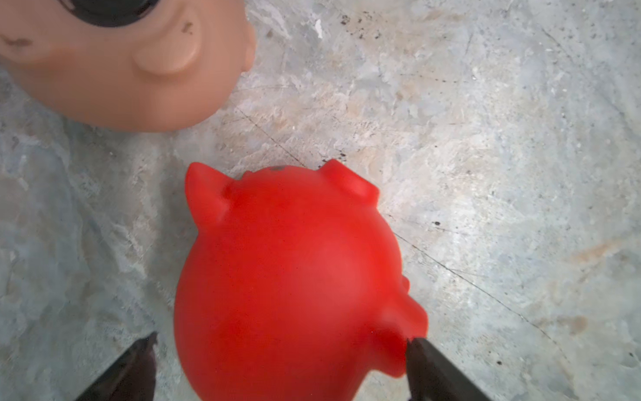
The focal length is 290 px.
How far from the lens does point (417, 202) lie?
209mm

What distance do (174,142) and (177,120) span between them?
0.067 m

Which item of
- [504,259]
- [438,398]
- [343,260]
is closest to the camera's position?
[438,398]

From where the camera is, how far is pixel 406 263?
0.701ft

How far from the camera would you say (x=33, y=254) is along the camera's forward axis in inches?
7.87

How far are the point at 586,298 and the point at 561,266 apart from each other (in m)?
0.026

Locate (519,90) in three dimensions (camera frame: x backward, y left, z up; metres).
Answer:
(-0.203, -0.124, 0.066)

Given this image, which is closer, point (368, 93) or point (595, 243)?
point (368, 93)

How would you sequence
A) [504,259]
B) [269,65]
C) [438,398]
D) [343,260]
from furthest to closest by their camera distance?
1. [504,259]
2. [269,65]
3. [343,260]
4. [438,398]

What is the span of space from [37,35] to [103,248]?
0.156 metres

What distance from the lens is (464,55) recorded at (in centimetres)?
19.9

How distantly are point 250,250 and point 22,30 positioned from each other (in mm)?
115

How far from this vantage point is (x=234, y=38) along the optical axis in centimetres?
12.8

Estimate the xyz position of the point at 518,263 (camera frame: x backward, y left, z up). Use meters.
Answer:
(-0.218, -0.129, -0.038)

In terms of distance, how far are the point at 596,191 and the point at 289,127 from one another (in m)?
0.200

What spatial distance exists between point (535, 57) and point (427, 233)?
4.84 inches

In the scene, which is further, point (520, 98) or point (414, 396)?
point (520, 98)

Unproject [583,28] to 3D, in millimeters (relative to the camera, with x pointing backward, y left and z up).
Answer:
(-200, -159, 100)

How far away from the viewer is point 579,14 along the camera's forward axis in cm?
19.9

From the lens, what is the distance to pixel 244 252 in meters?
0.118

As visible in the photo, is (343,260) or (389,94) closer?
(343,260)

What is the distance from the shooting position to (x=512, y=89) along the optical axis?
203 millimetres

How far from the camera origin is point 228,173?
0.199m
